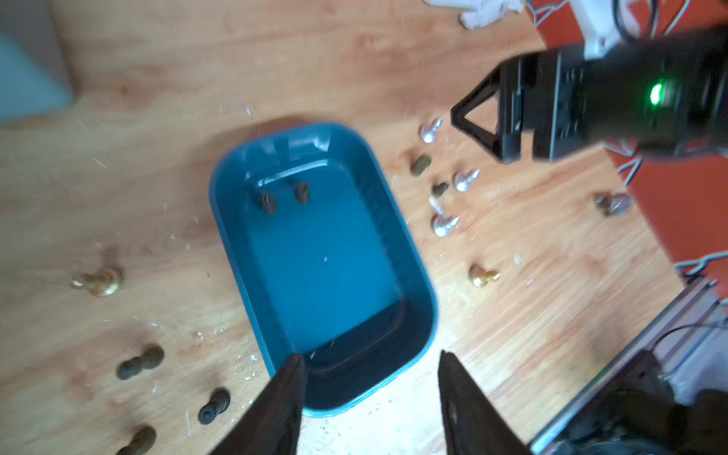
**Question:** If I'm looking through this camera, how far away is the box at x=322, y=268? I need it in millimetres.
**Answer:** around 298 mm

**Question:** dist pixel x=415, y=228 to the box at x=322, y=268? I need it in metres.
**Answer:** around 0.129 m

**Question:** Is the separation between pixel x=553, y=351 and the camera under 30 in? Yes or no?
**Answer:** yes

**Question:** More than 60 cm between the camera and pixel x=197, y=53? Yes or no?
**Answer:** no

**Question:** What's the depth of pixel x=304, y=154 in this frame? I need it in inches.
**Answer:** around 11.7 in

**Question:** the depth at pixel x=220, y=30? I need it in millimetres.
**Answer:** around 331 mm

